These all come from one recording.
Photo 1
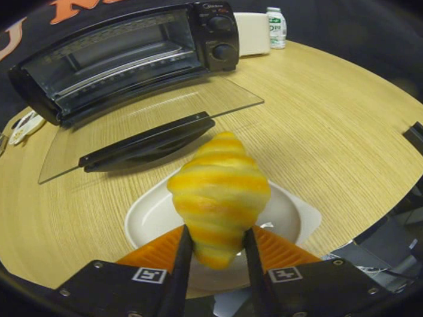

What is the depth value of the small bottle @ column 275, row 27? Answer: 0.409 metres
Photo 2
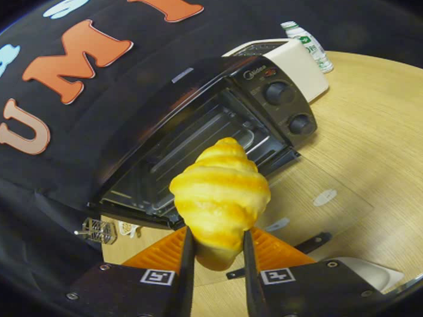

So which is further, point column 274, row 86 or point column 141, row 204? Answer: point column 141, row 204
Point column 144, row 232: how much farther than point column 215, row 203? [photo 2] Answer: 0.337 metres
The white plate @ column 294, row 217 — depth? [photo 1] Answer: 0.155 metres
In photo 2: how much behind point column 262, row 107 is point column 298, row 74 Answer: 0.081 metres
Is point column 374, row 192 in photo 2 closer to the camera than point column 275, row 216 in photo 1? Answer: no
